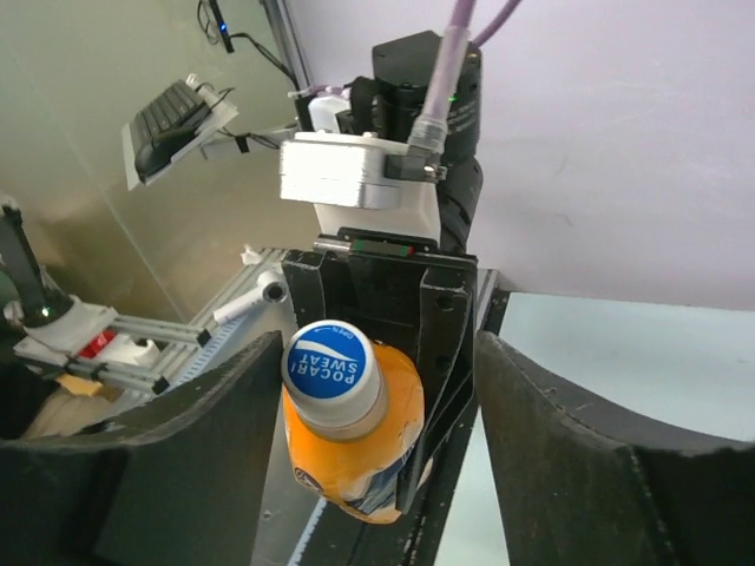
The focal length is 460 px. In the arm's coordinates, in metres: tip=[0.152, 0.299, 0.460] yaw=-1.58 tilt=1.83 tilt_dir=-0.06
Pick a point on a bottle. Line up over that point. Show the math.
Bottle: pixel (352, 389)
Where the gripper would land: (391, 388)
Offset right in the picture ≈ -0.010 m
Offset up in the picture ≈ -0.013 m
Picture right, in the arm's axes = (cos(yaw), sin(yaw)) = (cos(-1.58), sin(-1.58)) = (-0.009, -1.000)
Picture up, in the arm's axes = (-sin(yaw), cos(yaw)) = (1.000, -0.009)
Move = offset right · picture right + offset up · picture up = -0.010 · (-0.009, -1.000) + (-0.013) · (1.000, -0.009) = (-0.013, 0.010) m
New position = tip + move = (0.152, 0.299) + (-0.013, 0.010) = (0.139, 0.309) m
Distance to move = √((-0.013)² + 0.010²) = 0.016 m
Lined up already (within 0.02 m)? 0.016 < 0.02, so yes
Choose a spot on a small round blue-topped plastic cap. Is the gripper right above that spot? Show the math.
Small round blue-topped plastic cap: pixel (328, 368)
Where the gripper would land: (391, 388)
Offset right in the picture ≈ -0.017 m
Offset up in the picture ≈ -0.008 m (measured parallel to the ground, though from here the point appears above the landing spot)
Picture right, in the arm's axes = (cos(yaw), sin(yaw)) = (cos(-1.58), sin(-1.58)) = (-0.009, -1.000)
Picture up, in the arm's axes = (-sin(yaw), cos(yaw)) = (1.000, -0.009)
Move = offset right · picture right + offset up · picture up = -0.017 · (-0.009, -1.000) + (-0.008) · (1.000, -0.009) = (-0.008, 0.017) m
New position = tip + move = (0.152, 0.299) + (-0.008, 0.017) = (0.144, 0.316) m
Distance to move = √((-0.008)² + 0.017²) = 0.019 m
Lined up (within 0.02 m)? 0.019 < 0.02, so yes
